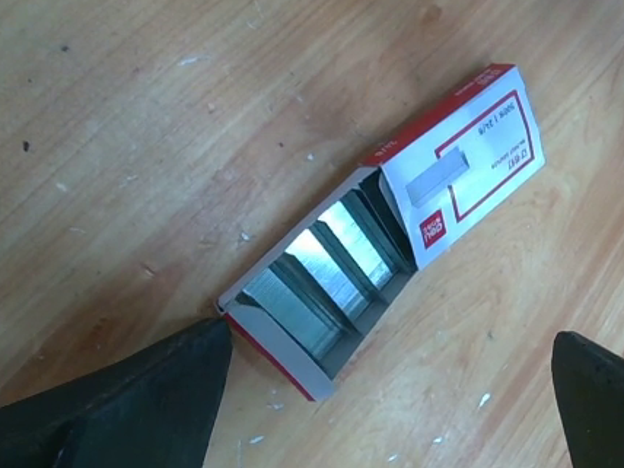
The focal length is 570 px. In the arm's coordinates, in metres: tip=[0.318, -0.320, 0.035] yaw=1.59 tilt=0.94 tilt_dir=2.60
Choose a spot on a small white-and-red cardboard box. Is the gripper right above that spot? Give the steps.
Small white-and-red cardboard box: at (308, 303)
Where the gripper would land: (338, 320)
Gap right in the image ≈ -0.009 m
Gap up in the image ≈ 0.006 m
Image right, in the arm's axes = (cos(yaw), sin(yaw)) = (cos(1.59), sin(1.59)) = (-0.019, 1.000)
Image up, in the arm's axes = (-sin(yaw), cos(yaw)) = (-1.000, -0.019)
Move = gap right · image right + gap up · image up = -0.009 · (-0.019, 1.000) + 0.006 · (-1.000, -0.019) = (-0.006, -0.009) m
Target = tip + move = (0.318, -0.320) + (-0.006, -0.009) = (0.312, -0.329) m
Distance to move = √((-0.006)² + (-0.009)²) = 0.011 m
Lined up (within 0.02 m)? 0.011 < 0.02, so yes
